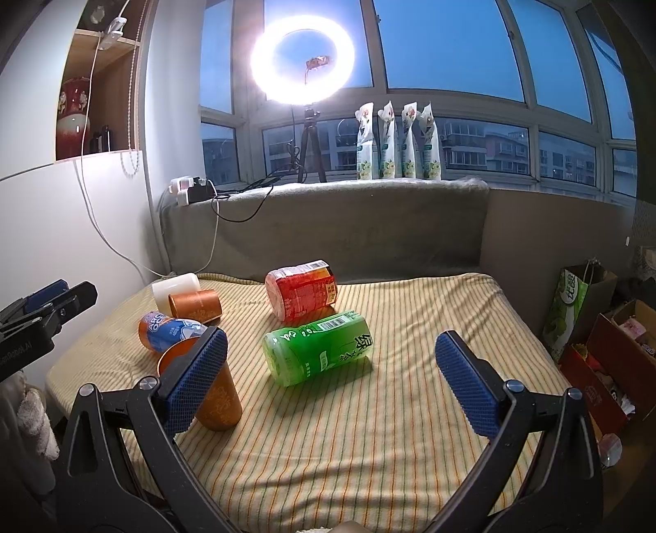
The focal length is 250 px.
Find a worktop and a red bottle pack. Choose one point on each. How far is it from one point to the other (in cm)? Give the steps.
Worktop: at (410, 410), depth ≈ 21.2 cm
Red bottle pack: at (301, 293), depth ≈ 36.8 cm
Gap in the image plane ≈ 15.9 cm
Depth gap = 36.8 - 21.2 = 15.6 cm
Total distance = sqrt(gap in the image plane^2 + depth gap^2) = sqrt(15.9^2 + 15.6^2) = 22.3 cm
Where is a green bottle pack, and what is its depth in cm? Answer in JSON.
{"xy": [318, 349], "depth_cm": 25.5}
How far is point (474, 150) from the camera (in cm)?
110.1
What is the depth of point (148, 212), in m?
0.605
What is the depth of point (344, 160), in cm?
124.9
